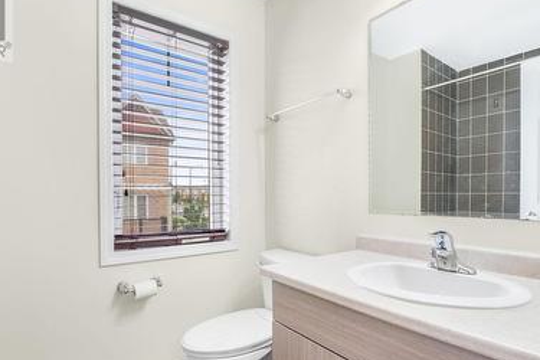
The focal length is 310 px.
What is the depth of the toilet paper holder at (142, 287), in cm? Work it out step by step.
Endpoints: (116, 291), (162, 285)
Physical size: about 23.2 cm
Apparent size = sqrt((162 - 116)^2 + (291 - 285)^2) = 46 px
Distance = focal length * physical size / apparent size = 310 * 23.2 / 46 = 156.3 cm
